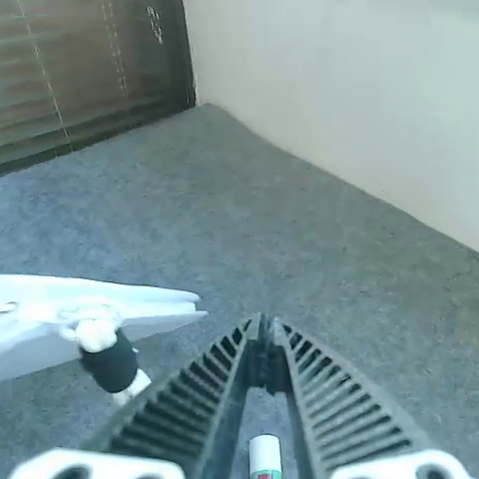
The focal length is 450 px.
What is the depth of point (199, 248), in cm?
44.3
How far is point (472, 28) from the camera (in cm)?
34.6
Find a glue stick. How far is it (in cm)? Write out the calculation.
Pixel: (262, 454)
Edge pixels: (248, 456), (280, 456)
Size in pixels = 280 − 248 = 32 px
Physical size ≈ 2.0 cm
Distance = focal length × physical size / size in pixels = 450 × 2.0 / 32 = 28.1 cm
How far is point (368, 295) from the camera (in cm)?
40.4
